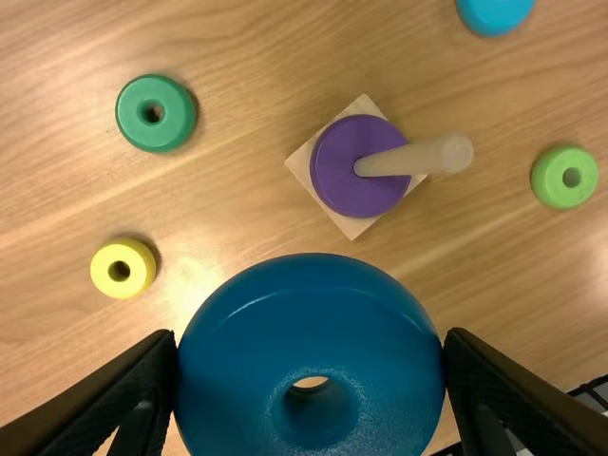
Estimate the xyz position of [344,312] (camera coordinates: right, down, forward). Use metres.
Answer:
(0.009, 0.020, 0.086)

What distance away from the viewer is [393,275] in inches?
12.94

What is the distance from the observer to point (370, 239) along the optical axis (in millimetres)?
322

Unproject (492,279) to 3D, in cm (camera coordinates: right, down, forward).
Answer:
(16.9, 4.9, 33.7)

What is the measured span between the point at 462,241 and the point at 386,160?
17.1cm

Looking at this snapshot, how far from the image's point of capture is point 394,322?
3.46 inches

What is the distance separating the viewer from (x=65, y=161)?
29.2 cm

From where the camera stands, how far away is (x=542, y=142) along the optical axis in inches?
12.76

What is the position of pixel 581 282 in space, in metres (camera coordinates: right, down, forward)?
(0.258, 0.053, 0.345)

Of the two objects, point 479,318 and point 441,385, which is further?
point 479,318

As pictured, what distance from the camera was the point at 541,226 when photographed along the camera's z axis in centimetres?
33.4

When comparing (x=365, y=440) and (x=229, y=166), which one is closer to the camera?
(x=365, y=440)

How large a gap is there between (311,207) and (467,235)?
0.142 metres

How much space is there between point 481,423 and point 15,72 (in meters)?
0.364

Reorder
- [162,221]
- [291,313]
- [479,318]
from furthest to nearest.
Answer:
[479,318]
[162,221]
[291,313]

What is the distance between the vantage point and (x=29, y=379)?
31.3 cm

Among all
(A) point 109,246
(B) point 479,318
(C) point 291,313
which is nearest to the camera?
(C) point 291,313

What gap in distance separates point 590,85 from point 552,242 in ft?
0.464

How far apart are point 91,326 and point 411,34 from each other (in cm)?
36.1

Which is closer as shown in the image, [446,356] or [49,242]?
[446,356]

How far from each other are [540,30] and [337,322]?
0.349m

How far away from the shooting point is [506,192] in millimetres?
327

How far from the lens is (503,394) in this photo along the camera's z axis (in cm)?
6.4
